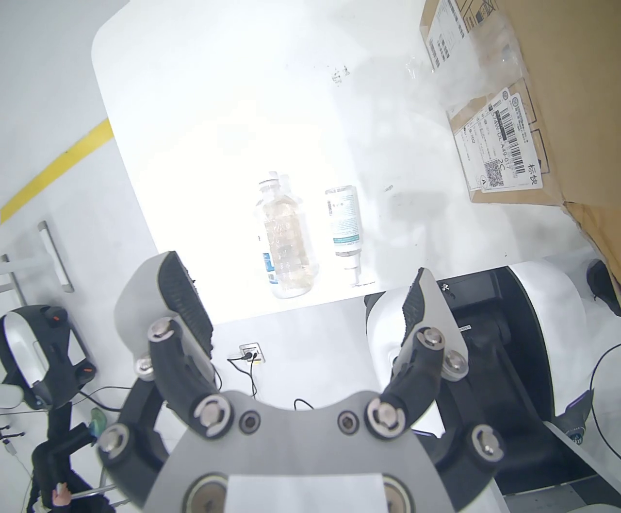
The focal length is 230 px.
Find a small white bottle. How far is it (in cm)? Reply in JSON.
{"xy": [343, 213], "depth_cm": 31.5}
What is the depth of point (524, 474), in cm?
47.9
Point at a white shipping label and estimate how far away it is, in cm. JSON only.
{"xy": [495, 143], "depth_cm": 21.0}
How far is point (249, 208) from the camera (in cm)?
38.1
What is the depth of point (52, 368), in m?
1.337
